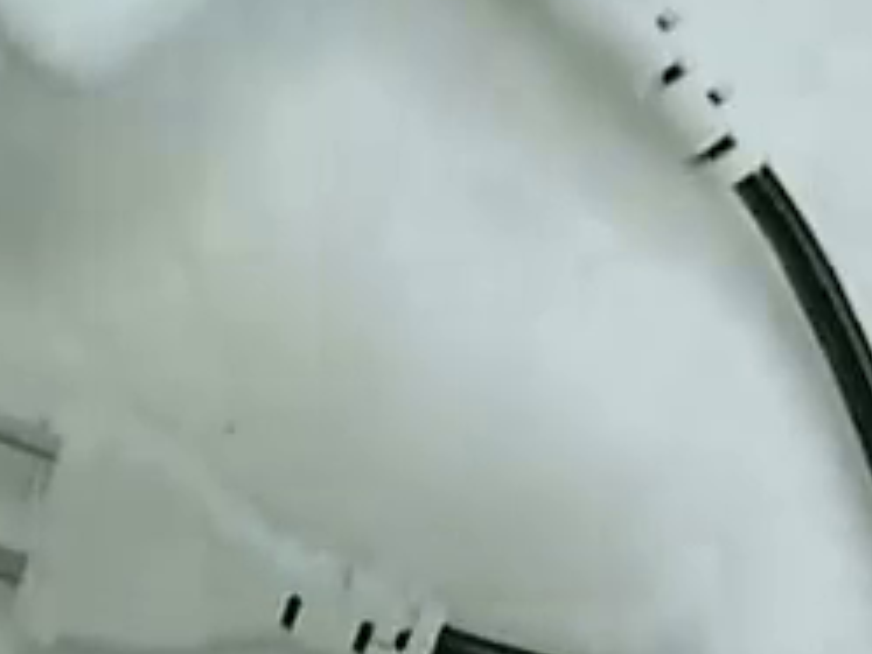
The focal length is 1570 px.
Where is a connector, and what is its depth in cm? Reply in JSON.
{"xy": [148, 561], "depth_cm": 14.7}
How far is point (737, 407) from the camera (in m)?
0.140
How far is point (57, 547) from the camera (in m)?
0.147
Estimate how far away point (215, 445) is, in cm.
14.4
